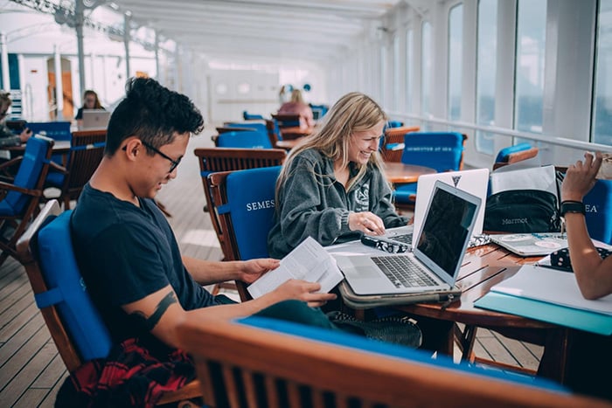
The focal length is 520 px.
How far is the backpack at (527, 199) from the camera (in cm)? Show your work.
Edge pixels: (487, 199), (560, 199)
Real size ≈ 28.9 cm
Size in pixels = 560 - 487 = 73 px
Depth = focal length · real size / size in pixels = 520 · 28.9 / 73 = 205.9 cm
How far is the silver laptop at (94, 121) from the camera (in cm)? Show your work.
Edge pixels: (81, 120), (109, 120)
Real size ≈ 37.4 cm
Size in pixels = 109 - 81 = 28 px
Depth = focal length · real size / size in pixels = 520 · 37.4 / 28 = 694.6 cm
